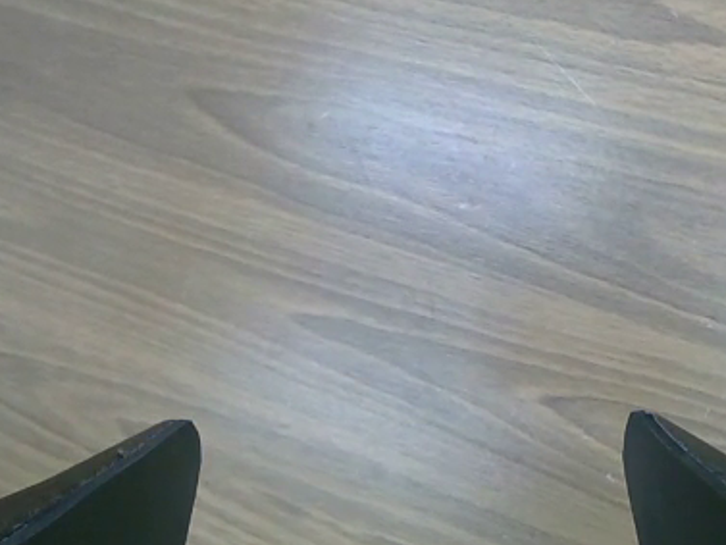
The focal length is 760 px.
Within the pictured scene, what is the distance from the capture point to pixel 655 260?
0.244 m

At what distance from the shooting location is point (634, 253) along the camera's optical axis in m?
0.246

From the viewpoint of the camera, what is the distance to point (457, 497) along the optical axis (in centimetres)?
26.7

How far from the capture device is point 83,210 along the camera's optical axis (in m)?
0.325

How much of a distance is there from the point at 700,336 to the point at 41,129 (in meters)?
0.271

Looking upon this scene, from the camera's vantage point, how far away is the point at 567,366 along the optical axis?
0.833 ft

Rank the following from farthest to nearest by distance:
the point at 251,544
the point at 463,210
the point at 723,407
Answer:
1. the point at 251,544
2. the point at 463,210
3. the point at 723,407

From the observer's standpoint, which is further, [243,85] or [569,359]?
[243,85]

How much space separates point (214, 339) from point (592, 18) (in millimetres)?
180

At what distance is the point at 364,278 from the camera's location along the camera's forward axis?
28.1 centimetres

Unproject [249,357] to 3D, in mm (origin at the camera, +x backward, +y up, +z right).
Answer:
(-297, -33, -43)

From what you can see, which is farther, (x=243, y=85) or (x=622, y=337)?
(x=243, y=85)

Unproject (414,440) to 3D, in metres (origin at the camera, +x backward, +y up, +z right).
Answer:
(-0.273, -0.061, 0.019)

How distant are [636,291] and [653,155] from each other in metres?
0.045

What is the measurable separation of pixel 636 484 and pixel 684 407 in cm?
11.8

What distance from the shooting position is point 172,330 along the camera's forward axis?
310 millimetres

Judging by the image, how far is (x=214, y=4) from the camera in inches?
11.92

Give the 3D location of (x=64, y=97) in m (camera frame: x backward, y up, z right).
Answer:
(-0.328, 0.071, -0.121)

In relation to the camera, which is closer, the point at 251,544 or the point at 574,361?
the point at 574,361

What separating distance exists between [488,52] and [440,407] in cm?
12.5

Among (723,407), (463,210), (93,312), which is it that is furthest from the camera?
(93,312)

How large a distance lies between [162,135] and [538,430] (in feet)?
0.602

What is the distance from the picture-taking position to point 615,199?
0.249 m
